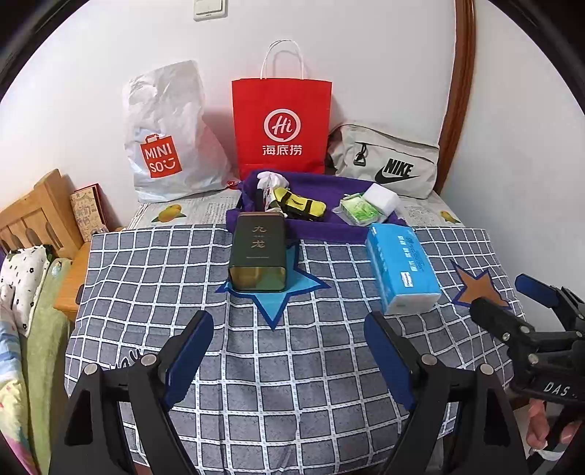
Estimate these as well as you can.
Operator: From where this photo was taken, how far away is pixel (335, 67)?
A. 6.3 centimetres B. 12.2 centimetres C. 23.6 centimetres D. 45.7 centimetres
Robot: D. 45.7 centimetres
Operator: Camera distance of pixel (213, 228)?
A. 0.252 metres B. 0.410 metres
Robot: B. 0.410 metres
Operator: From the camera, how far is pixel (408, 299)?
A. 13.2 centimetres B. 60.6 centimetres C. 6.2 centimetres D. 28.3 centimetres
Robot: D. 28.3 centimetres
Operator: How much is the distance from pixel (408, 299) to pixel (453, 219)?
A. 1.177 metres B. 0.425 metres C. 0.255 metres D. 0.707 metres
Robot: B. 0.425 metres
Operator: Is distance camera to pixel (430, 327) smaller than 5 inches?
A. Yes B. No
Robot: B. No
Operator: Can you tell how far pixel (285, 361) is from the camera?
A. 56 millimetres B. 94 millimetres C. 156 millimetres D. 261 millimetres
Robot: D. 261 millimetres
